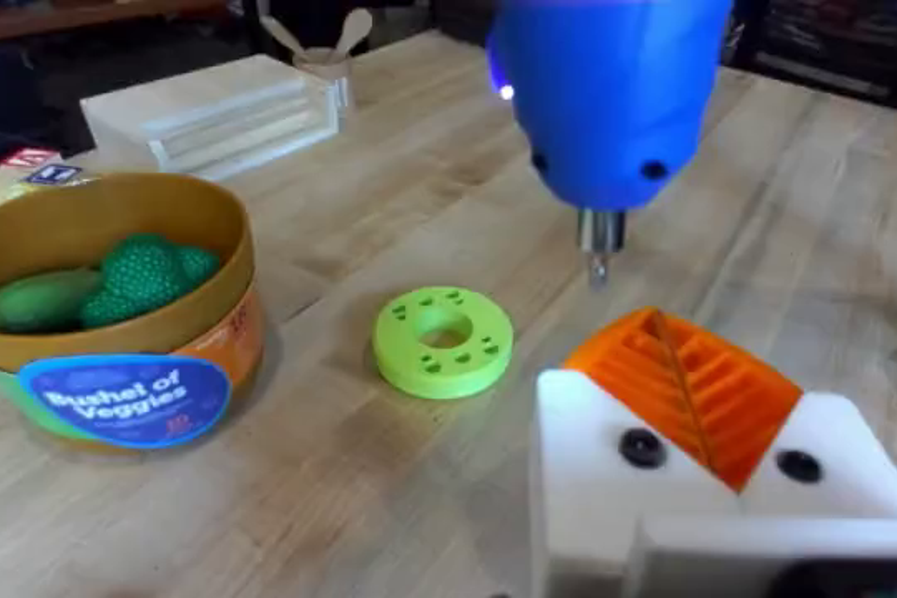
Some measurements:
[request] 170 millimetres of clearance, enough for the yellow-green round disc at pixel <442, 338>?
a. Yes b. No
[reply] a. Yes
